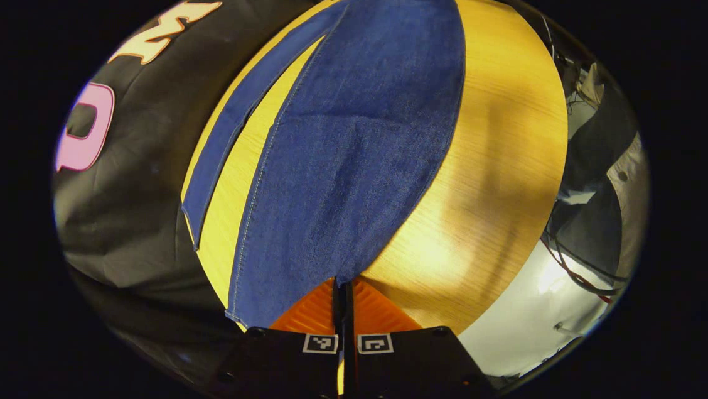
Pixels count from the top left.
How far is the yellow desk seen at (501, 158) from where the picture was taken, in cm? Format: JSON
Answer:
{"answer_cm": 10.8}
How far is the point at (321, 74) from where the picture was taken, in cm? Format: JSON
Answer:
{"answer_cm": 20.9}
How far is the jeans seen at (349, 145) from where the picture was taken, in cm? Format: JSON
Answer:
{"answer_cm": 16.7}
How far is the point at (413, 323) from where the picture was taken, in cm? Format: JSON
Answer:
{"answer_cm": 7.9}
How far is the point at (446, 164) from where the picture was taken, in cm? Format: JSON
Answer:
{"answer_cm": 12.9}
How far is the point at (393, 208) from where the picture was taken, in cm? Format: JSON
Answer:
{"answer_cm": 14.0}
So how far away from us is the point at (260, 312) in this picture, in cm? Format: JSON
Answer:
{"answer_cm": 19.6}
